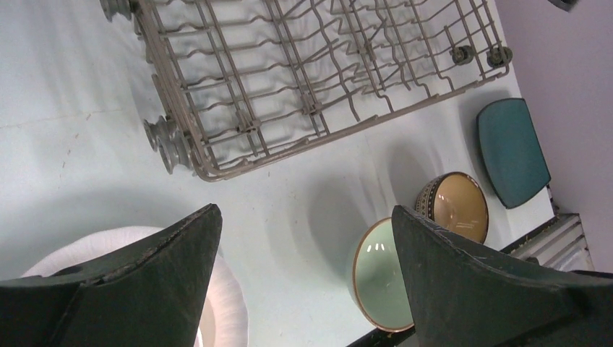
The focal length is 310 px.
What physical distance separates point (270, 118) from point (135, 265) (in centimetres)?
29.1

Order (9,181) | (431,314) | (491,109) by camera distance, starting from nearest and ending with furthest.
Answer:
(431,314) → (9,181) → (491,109)

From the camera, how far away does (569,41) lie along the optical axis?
0.61 m

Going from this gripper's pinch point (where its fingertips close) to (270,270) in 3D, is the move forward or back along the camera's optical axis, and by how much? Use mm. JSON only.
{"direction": "forward", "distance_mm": 185}

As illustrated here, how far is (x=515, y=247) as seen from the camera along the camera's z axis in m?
0.56

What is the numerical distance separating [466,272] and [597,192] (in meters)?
0.78

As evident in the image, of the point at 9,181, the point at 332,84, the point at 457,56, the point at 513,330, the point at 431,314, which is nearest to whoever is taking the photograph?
the point at 513,330

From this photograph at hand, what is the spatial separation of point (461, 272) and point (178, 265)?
0.09 metres

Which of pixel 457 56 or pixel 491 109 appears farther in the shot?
pixel 491 109

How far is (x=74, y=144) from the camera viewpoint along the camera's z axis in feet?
0.87

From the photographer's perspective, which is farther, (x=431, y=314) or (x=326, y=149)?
(x=326, y=149)

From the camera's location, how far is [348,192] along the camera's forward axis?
0.40m

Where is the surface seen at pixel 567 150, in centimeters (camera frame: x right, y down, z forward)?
(55.1, -5.2, 65.5)

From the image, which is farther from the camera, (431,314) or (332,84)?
(332,84)

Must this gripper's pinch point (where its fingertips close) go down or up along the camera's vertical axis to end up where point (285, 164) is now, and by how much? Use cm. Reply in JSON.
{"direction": "up", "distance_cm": 2.9}

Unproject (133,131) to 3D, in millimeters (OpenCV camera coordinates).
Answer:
(-165, -40, 290)

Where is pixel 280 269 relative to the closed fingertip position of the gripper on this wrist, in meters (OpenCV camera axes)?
(-0.028, 0.086, 0.191)

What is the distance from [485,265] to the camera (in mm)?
76

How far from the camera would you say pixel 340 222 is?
385mm

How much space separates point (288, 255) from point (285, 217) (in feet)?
0.14

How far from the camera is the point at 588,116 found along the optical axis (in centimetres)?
61.3

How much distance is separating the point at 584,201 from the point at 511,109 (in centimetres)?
28.8

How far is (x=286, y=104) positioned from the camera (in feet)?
1.21

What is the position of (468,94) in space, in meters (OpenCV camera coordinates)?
(0.283, -0.141, 0.546)

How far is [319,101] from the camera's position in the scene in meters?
0.39

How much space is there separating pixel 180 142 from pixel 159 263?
151mm

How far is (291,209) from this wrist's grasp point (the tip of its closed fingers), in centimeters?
20.8
